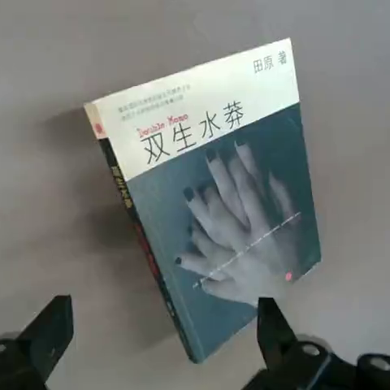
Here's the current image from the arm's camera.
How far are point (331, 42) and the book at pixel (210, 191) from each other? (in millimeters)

177 millimeters.

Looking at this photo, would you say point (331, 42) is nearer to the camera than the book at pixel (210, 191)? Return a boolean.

False

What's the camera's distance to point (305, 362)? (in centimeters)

9.0 centimeters.

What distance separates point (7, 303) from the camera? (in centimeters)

22.2 centimeters.

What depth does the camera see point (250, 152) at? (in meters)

0.247 meters.

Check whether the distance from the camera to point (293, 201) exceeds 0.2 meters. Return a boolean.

True

